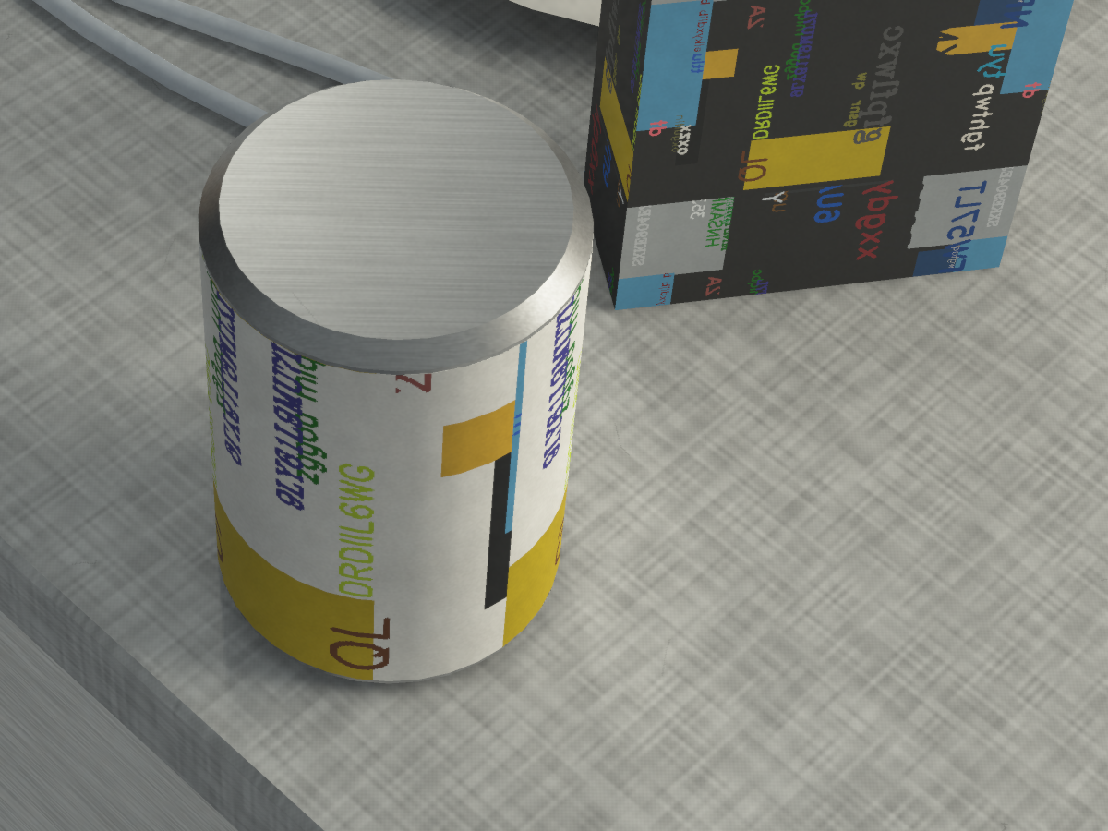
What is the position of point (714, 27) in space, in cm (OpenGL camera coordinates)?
(3.4, 8.1, -57.7)

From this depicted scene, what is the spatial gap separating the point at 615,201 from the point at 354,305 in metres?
0.145

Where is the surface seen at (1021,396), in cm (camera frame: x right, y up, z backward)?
(10.8, 0.4, -63.6)

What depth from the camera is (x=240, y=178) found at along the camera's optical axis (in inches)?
20.23

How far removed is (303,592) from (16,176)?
0.533ft

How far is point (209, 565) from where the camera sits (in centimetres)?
59.3

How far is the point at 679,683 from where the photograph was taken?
581 mm

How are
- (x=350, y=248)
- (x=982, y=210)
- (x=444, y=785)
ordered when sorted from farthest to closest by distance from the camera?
(x=982, y=210) → (x=444, y=785) → (x=350, y=248)

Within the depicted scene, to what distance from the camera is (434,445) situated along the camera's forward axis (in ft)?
1.675

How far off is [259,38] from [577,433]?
0.142m

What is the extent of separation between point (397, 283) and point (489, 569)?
7.6 cm

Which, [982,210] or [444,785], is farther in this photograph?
[982,210]

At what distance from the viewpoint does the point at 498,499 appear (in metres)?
0.534

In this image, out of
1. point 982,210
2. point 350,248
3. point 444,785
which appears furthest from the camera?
point 982,210

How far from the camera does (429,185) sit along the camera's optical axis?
1.692 feet

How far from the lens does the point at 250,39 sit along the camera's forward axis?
0.687 metres

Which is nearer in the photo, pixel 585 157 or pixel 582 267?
pixel 582 267

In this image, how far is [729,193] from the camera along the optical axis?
620mm

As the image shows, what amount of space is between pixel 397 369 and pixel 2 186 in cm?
20.1

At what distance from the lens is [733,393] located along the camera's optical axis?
0.631 meters

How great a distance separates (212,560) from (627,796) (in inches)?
4.12

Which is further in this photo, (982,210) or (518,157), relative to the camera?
(982,210)

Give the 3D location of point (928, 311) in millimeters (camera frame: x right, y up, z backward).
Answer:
(89, 25, -651)
